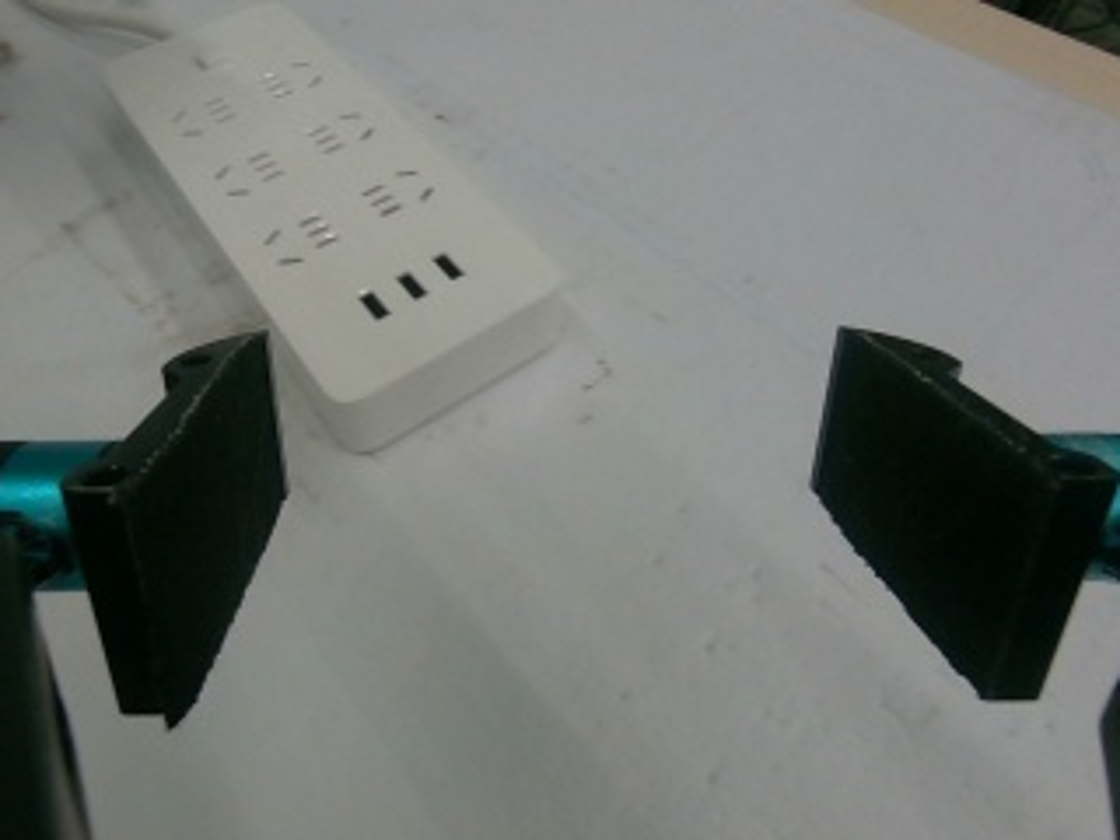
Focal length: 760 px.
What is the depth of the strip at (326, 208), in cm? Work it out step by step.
True size: about 8.5 cm
Opposite edges: (231, 266), (432, 146)
Size in pixels = sqrt((432 - 231)^2 + (266 - 146)^2) = 234 px
Depth = focal length * true size / size in pixels = 760 * 8.5 / 234 = 27.6 cm
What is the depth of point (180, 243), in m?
0.30
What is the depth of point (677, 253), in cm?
28.6
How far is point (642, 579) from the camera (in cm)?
21.7
